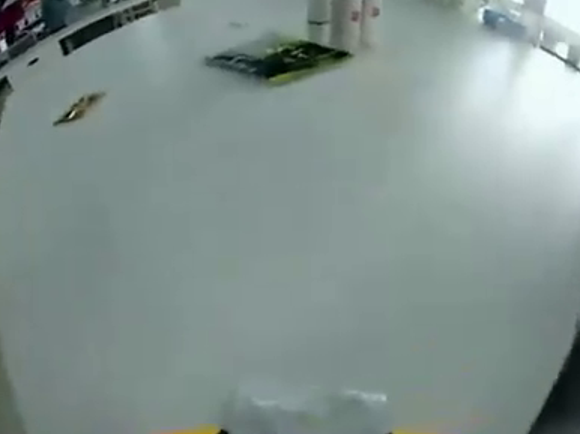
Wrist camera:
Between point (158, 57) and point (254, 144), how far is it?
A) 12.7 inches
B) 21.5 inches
A
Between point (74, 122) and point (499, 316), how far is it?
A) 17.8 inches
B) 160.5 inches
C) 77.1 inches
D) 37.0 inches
A
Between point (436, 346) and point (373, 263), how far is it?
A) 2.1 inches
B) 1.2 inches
A
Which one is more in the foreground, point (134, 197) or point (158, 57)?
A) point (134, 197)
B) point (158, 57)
A
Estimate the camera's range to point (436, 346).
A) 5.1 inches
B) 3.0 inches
A
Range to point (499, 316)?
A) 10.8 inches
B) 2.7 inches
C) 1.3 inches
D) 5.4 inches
D
